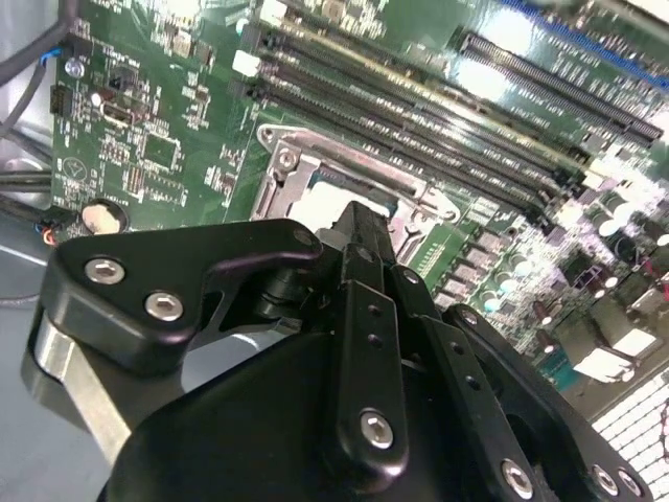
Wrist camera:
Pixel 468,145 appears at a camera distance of 18.2 centimetres.
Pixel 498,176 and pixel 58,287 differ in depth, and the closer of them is pixel 58,287.
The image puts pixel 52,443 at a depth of 16.9 centimetres.
